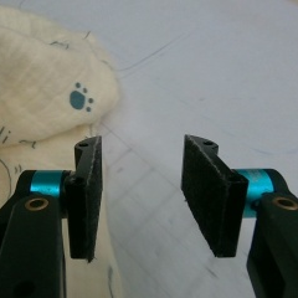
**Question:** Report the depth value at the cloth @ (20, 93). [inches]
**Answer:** 5.7

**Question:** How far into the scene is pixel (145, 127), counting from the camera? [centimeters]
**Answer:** 18.8

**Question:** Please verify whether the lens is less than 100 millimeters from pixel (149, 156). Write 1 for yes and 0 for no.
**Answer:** 0

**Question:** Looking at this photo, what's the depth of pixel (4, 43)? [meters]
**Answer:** 0.135

